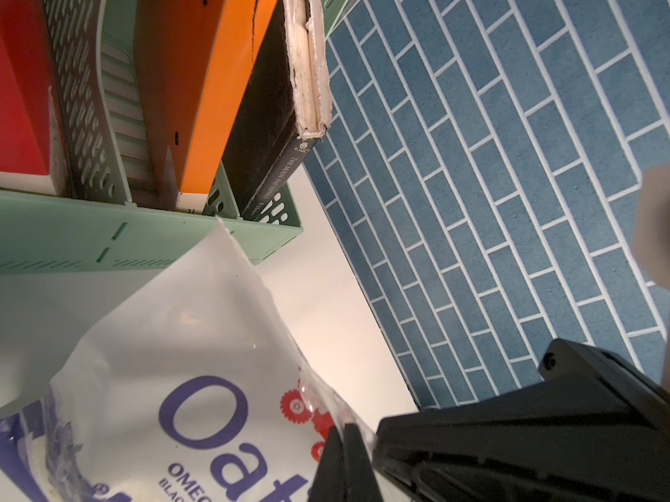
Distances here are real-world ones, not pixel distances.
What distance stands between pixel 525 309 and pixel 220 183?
49.8 cm

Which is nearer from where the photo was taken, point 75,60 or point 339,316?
point 75,60

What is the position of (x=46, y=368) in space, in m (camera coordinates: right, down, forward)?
(-0.187, 0.071, 0.184)

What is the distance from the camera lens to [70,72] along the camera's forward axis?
0.689 ft

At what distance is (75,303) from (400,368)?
1.820 ft

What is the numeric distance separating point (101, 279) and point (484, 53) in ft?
1.749

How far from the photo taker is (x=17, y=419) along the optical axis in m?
0.160

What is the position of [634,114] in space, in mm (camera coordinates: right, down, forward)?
(387, -164, 363)

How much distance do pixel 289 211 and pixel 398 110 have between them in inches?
12.18

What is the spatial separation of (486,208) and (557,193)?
0.095 m

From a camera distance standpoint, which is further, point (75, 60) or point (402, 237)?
point (402, 237)

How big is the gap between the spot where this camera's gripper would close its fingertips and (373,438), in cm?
2.2

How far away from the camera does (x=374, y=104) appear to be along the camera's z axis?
1.688 ft

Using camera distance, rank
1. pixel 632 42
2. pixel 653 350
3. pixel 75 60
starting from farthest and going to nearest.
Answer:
1. pixel 653 350
2. pixel 632 42
3. pixel 75 60

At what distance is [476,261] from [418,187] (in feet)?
0.515

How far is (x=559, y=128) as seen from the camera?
1.303 feet

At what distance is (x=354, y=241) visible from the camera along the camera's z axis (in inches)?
22.87

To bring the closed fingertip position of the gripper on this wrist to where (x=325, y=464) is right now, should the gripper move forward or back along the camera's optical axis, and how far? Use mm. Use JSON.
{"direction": "back", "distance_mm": 23}

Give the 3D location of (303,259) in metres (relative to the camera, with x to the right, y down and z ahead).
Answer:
(-0.049, 0.015, 0.444)

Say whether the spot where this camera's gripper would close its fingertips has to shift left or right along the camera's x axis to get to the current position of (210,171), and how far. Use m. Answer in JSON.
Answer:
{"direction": "left", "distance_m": 0.084}

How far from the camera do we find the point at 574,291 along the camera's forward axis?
1.402 feet

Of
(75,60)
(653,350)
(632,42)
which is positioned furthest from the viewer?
(653,350)

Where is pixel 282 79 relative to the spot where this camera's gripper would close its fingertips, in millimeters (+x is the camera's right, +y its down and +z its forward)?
(-33, -148, 77)

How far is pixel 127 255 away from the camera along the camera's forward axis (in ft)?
0.710

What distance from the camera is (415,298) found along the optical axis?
0.548 metres

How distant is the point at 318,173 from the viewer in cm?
59.4
